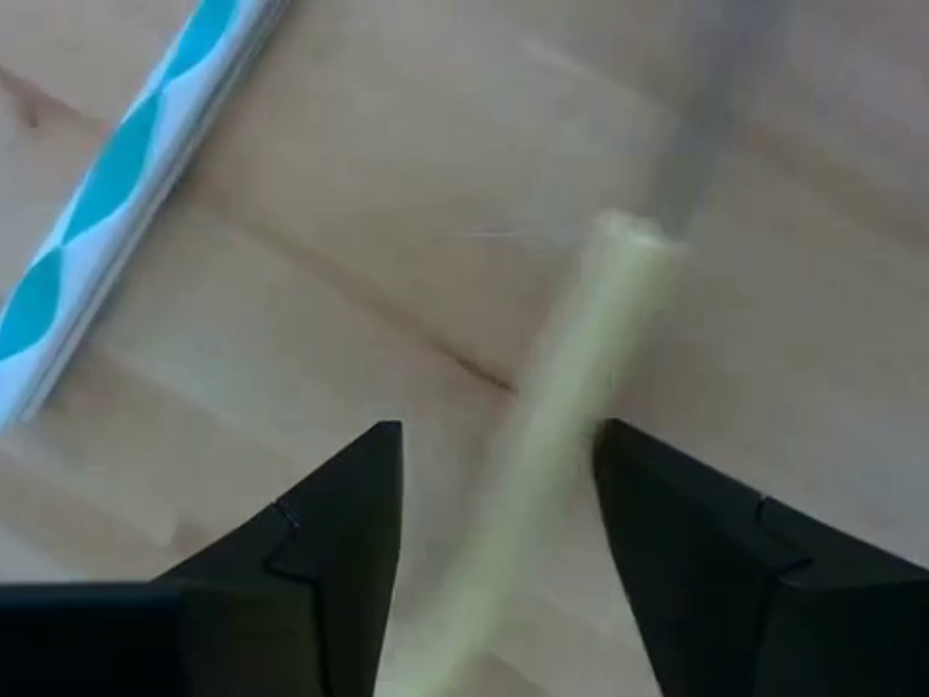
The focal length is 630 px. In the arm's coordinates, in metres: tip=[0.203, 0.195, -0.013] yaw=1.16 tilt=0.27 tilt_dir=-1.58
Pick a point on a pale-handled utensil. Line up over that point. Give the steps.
Pale-handled utensil: at (564, 388)
Where the gripper would land: (514, 451)
Offset right in the image: about 0.007 m
Offset up in the image: about 0.016 m
Image right, in the arm's axes = (cos(yaw), sin(yaw)) = (cos(1.16), sin(1.16)) = (0.399, 0.917)
Image up, in the arm's axes = (-sin(yaw), cos(yaw)) = (-0.917, 0.399)
Move = offset right * image right + offset up * image up = 0.007 * (0.399, 0.917) + 0.016 * (-0.917, 0.399) = (-0.012, 0.013) m
Target = tip + move = (0.203, 0.195) + (-0.012, 0.013) = (0.191, 0.208) m
Distance to move = sqrt((-0.012)^2 + 0.013^2) = 0.018 m
Already lined up (within 0.02 m)? 0.018 < 0.02, so yes
